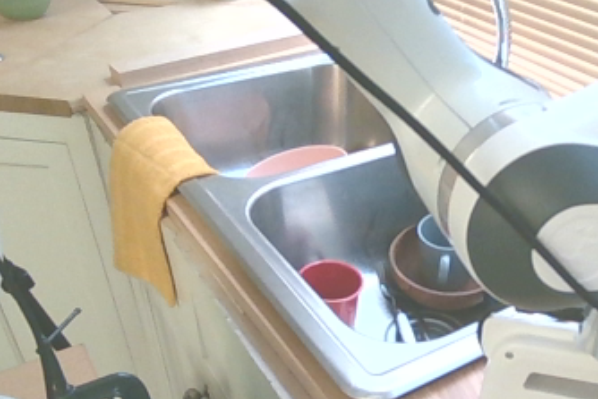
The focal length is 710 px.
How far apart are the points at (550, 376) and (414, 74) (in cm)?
20.1
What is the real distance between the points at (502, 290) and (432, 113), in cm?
12.1
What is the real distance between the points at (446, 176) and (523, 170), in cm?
5.2
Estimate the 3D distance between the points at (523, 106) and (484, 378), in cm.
18.3
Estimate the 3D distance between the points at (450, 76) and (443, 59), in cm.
1.0
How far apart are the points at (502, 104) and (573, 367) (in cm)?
16.9
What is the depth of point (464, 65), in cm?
40.3
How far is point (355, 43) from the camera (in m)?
0.375
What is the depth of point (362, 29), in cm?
37.1
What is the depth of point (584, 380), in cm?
43.4
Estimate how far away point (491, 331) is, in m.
0.452
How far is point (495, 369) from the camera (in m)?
0.447
